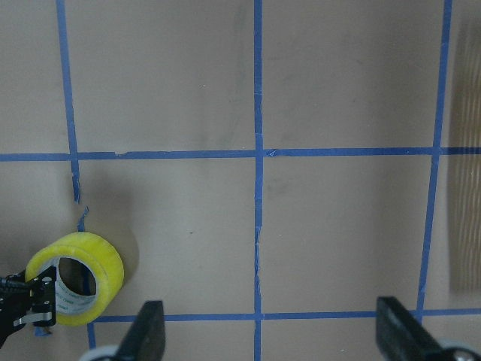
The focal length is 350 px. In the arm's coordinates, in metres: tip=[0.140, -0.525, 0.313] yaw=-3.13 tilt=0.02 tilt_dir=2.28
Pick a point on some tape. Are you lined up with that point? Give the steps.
Tape: at (86, 247)
Where the gripper would land: (248, 193)
Offset right in the picture ~ -0.212 m
Offset up in the picture ~ -0.061 m
Picture right, in the arm's axes = (cos(yaw), sin(yaw)) = (cos(-3.13), sin(-3.13)) = (-1.000, -0.012)
Picture up, in the arm's axes = (-sin(yaw), cos(yaw)) = (0.012, -1.000)
Move = offset right * picture right + offset up * picture up = -0.212 * (-1.000, -0.012) + (-0.061) * (0.012, -1.000) = (0.211, 0.064) m
Target = tip + move = (0.140, -0.525) + (0.211, 0.064) = (0.351, -0.461) m
Length of the move = sqrt(0.211**2 + 0.064**2) = 0.220 m
Lined up (within 0.02 m)? 0.220 >= 0.02, so no
